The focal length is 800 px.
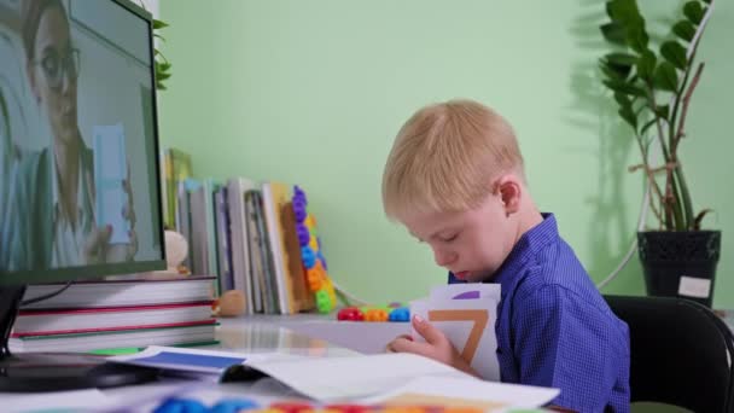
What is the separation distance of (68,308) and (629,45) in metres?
1.53

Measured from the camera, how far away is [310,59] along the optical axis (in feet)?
7.18

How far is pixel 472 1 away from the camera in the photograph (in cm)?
214

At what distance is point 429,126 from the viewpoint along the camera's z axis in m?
1.16

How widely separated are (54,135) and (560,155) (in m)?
1.55

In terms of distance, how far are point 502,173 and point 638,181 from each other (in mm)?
1040

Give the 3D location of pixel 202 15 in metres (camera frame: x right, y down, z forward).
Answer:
(-0.45, -0.53, 2.20)

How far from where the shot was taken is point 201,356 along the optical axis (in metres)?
0.76

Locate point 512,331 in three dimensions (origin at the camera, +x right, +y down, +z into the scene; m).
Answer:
(0.19, 0.16, 1.04)

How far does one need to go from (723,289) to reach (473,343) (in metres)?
1.26

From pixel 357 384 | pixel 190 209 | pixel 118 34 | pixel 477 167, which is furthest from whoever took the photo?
pixel 190 209

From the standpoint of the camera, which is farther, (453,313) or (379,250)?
(379,250)

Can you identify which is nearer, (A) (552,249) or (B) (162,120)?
(A) (552,249)

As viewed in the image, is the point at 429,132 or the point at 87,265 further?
the point at 429,132

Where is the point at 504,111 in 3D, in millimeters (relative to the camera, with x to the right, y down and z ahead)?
(361, -250, 2104)

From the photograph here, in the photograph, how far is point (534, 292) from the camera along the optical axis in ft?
3.30

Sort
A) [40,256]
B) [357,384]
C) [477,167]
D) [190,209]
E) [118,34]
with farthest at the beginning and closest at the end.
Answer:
[190,209] → [477,167] → [118,34] → [40,256] → [357,384]

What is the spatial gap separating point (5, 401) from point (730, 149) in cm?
188

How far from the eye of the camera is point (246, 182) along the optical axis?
79.0 inches

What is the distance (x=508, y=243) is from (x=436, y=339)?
21cm

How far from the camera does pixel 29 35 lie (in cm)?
72

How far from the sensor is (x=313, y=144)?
7.13 ft

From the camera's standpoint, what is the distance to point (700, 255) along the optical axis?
1807 millimetres
